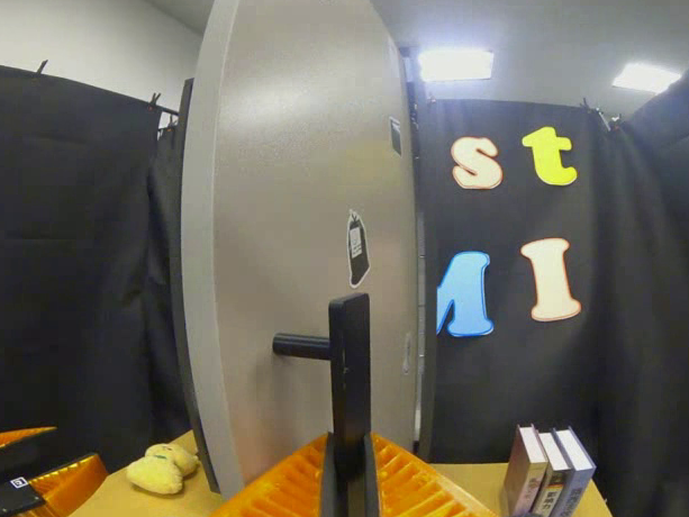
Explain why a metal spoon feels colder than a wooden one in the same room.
Metal conducts heat away from your hand faster than wood does, so it feels colder even at the same temperature.

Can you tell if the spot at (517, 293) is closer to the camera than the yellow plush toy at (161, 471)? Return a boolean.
False

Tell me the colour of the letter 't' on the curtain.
The letter 't' is yellow.

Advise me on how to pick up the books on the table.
Grip each book firmly across its spine and covers, and steady the others so they don't topple over.

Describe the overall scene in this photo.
A large grey panel with a black handle stands upright on a tabletop, with orange gripper fingers reaching in from below. Dark curtains hang behind it, with big cut-out letters on the right. A few books stand on the right of the table, and a soft-looking yellowish object lies on the left.

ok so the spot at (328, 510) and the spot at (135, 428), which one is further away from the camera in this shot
The spot at (135, 428)

